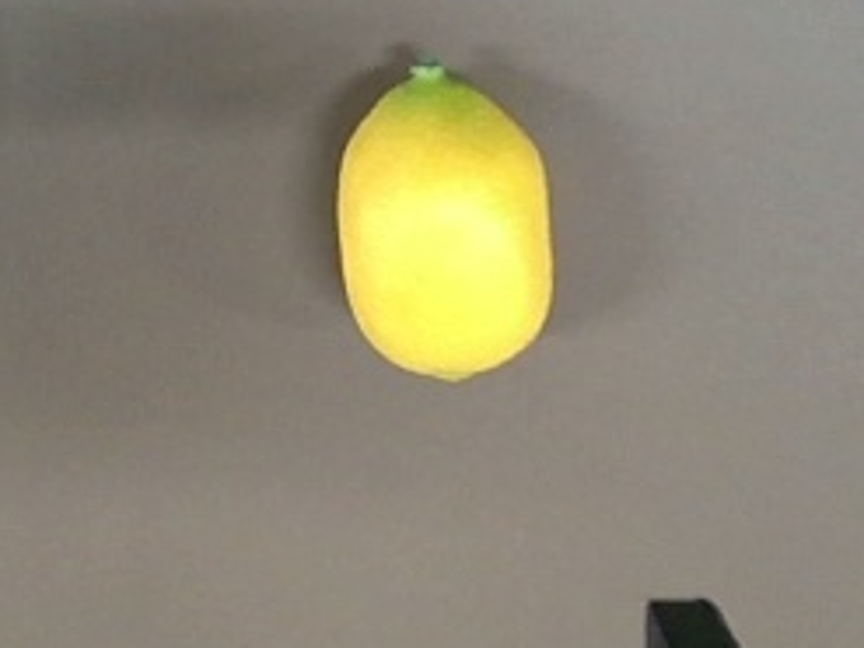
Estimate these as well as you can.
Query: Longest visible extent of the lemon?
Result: approx. 87 millimetres
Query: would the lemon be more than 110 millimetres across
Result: no
